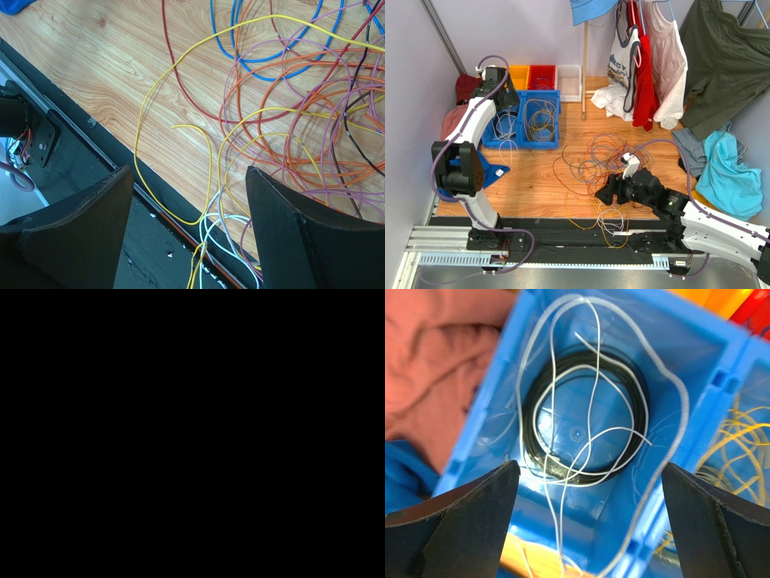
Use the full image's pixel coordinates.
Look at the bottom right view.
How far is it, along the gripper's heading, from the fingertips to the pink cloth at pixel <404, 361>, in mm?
120 millimetres more.
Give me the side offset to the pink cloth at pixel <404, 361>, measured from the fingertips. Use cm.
It's 17.1 centimetres to the left.
